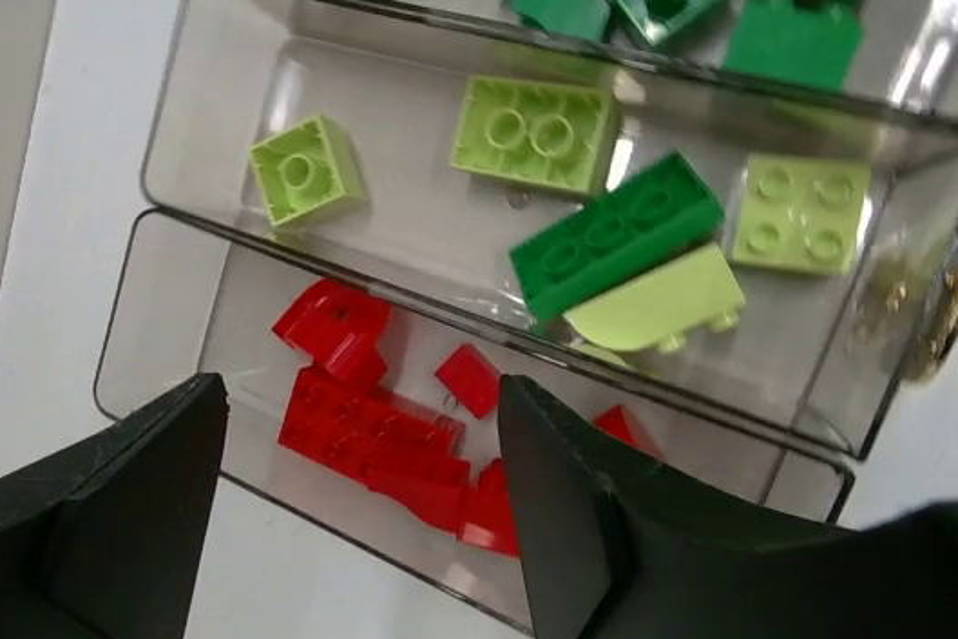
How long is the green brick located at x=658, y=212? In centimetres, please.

6.4

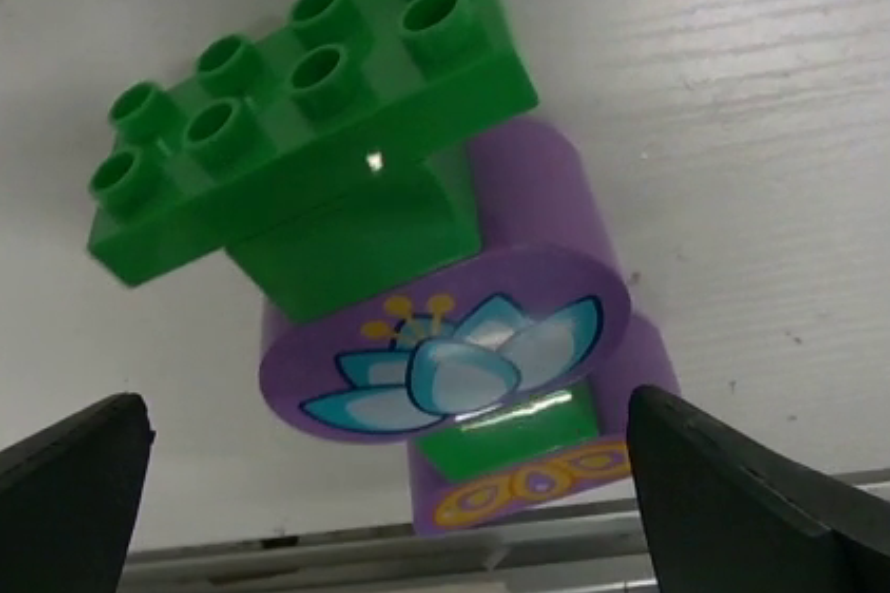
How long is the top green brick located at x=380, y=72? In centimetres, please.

6.0

